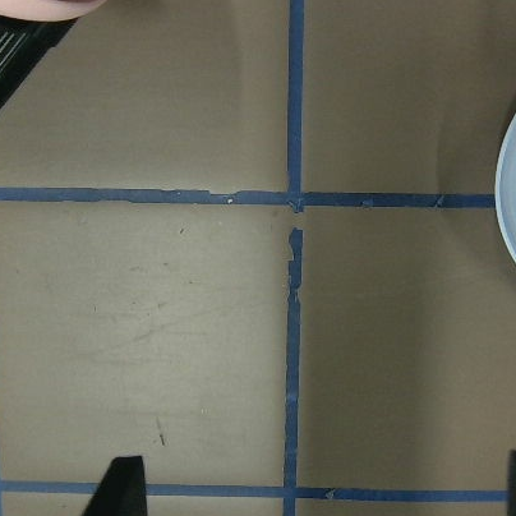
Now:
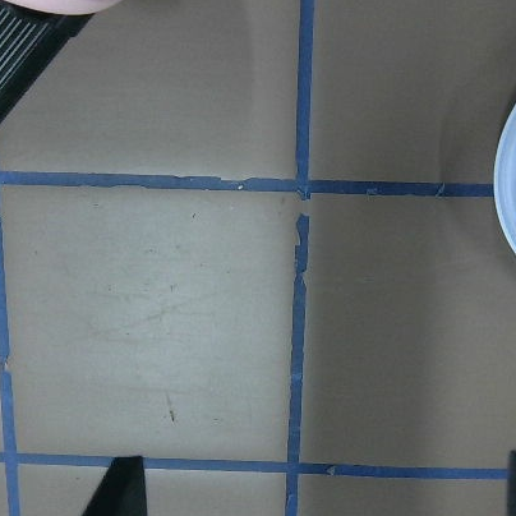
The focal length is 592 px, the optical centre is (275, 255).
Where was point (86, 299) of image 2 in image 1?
[70, 319]
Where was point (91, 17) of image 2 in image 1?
[71, 25]
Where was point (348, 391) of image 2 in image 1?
[345, 412]
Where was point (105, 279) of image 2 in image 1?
[90, 298]
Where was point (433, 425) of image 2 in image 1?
[435, 447]
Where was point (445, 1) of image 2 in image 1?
[440, 6]
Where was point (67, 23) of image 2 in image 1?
[45, 32]
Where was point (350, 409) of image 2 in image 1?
[348, 430]
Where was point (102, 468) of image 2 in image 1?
[90, 495]
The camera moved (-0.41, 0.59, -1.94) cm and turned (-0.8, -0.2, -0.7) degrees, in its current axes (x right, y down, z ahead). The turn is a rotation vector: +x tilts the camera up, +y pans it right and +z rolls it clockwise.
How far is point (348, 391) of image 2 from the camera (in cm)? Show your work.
In image 1: (345, 412)
Lens distortion: small
Without the rotation = (345, 412) rotated by (0.8, 0.2, 0.7) degrees = (345, 404)
Parallax in y = 404 - 391 = 13 px
Pixels from centre = 404 - 255 = 149 px
Depth = (focal length * move down - pixels from centre * move ahead) / parallax = (592 * 0.59 - 149 * (-1.94)) / 13 = (349.28 - (-289.06)) / 13 = 638.34 / 13 = 49.1 cm
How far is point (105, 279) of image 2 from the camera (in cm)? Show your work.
In image 1: (90, 298)
Lens distortion: small
Without the rotation = (90, 298) rotated by (0.8, 0.2, 0.7) degrees = (92, 287)
Parallax in x = 92 - 105 = -13 px
Pixels from centre = 92 - 275 = -183 px
Depth = (focal length * move right - pixels from centre * move ahead) / parallax = (592 * (-0.41) - (-183) * (-1.94)) / (-13) = (-242.72 - 355.02) / (-13) = -597.74 / (-13) = 46.0 cm
